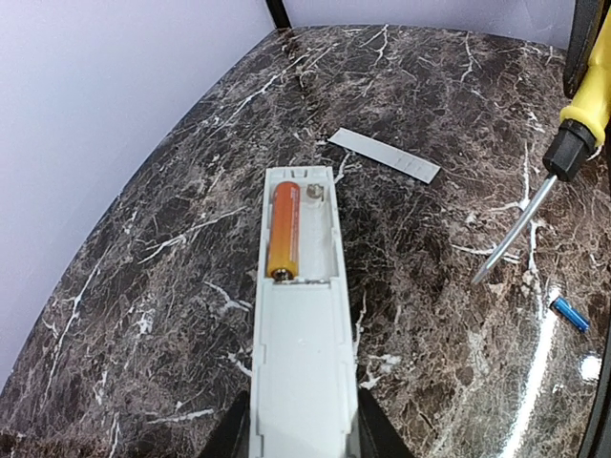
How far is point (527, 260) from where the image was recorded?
0.259 m

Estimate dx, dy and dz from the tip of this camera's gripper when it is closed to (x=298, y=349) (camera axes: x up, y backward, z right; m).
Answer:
(0.020, 0.004, -0.002)

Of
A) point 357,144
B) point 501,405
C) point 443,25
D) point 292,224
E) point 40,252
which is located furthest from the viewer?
point 443,25

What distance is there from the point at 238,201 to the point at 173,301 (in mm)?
149

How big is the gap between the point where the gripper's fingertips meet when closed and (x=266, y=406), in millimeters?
20

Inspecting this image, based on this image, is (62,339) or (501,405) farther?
(62,339)

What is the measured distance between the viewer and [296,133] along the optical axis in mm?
454

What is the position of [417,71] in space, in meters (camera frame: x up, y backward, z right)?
(0.257, -0.462, 0.193)

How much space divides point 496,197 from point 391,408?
0.238 metres

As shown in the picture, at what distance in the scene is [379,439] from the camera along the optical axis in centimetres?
6.3

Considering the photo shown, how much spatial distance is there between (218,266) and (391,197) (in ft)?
0.686

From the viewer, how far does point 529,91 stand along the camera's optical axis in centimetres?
37.2

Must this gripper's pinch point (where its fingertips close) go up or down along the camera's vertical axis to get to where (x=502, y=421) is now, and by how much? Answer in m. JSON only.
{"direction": "down", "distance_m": 0.099}

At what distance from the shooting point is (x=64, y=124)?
0.427 metres

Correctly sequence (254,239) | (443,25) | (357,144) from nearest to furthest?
(254,239), (357,144), (443,25)

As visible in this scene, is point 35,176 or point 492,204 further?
point 35,176

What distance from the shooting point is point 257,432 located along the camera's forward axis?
0.239 ft

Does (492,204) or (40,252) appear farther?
(40,252)

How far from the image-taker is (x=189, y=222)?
421mm

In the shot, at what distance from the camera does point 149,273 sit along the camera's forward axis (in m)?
0.394

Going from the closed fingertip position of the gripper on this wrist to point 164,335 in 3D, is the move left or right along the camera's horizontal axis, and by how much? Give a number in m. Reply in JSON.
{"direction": "left", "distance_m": 0.152}

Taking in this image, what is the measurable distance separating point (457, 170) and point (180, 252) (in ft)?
1.143

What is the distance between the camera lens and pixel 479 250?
0.282m

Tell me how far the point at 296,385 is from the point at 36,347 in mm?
543

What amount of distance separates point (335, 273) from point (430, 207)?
255mm

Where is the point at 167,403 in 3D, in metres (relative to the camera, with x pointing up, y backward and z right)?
(-0.180, -0.290, -0.135)

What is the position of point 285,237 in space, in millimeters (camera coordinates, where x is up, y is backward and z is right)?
(-2, -114, -4)
